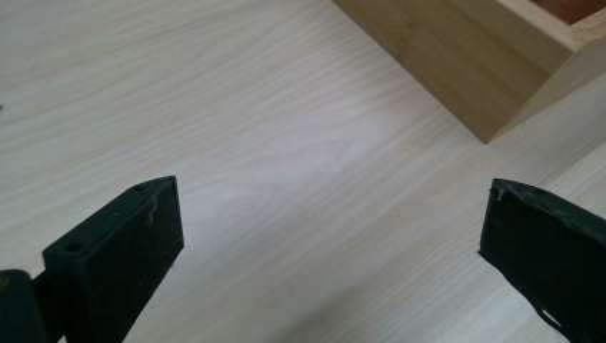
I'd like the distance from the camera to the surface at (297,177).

The surface at (297,177) has a depth from the camera of 18.7 cm.

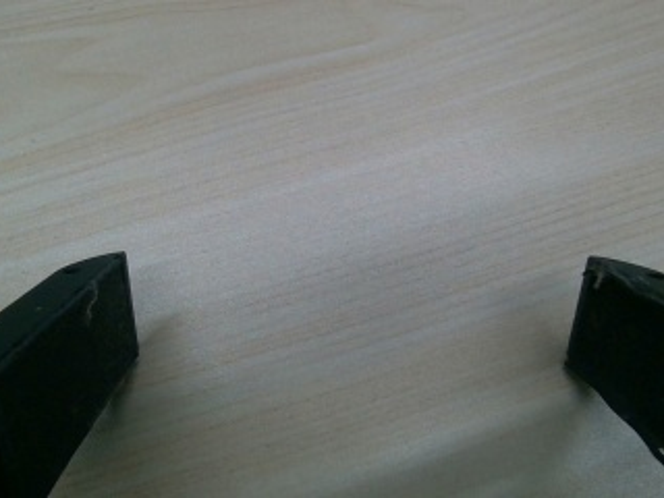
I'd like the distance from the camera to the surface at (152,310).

The surface at (152,310) has a depth from the camera of 10.5 cm.

